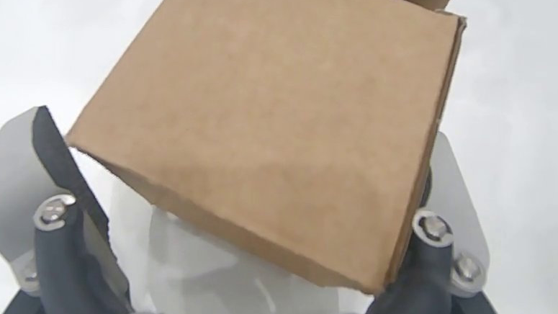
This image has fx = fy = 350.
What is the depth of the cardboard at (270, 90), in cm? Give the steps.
Physical size ≈ 8.9 cm
Opposite edges: (127, 49), (434, 138)
Size in pixels = √((434 − 127)² + (138 − 49)²) = 320 px
Depth = focal length × physical size / size in pixels = 350 × 8.9 / 320 = 9.7 cm
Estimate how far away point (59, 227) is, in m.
0.076
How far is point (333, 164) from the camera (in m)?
0.089
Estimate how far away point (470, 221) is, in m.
0.087
